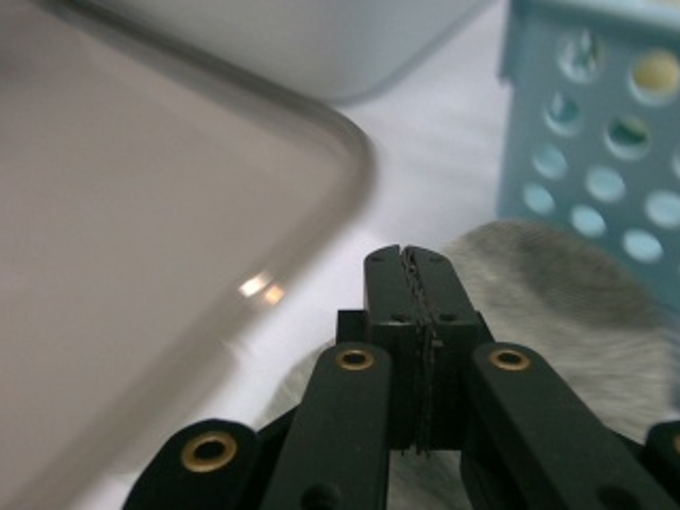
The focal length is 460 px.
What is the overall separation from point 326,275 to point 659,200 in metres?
0.095

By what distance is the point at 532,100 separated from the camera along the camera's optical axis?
0.110 metres

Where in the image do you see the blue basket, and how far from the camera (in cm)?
(657,137), 9.5 cm

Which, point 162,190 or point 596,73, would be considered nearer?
point 596,73

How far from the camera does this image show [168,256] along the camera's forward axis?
16.6 centimetres

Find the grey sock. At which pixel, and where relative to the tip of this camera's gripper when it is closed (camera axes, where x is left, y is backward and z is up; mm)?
(562, 296), offset (-40, 2, -3)

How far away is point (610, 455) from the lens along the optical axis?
0.166 feet

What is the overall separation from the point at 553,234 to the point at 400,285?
51 millimetres

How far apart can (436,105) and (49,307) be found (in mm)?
166

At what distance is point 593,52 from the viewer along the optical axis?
0.091 meters

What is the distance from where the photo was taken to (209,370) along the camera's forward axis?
138 mm

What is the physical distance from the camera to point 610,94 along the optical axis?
9.5 cm

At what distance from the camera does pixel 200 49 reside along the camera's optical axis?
235 millimetres

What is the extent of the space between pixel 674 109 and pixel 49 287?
0.620ft

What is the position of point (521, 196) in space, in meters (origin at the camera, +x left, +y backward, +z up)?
(-0.051, -0.128, 0.016)

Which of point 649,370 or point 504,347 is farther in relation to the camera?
point 649,370

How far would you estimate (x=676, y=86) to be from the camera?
0.279ft

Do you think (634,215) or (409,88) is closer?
(634,215)

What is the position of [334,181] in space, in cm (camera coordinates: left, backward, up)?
(0.2, -17.5, 2.8)
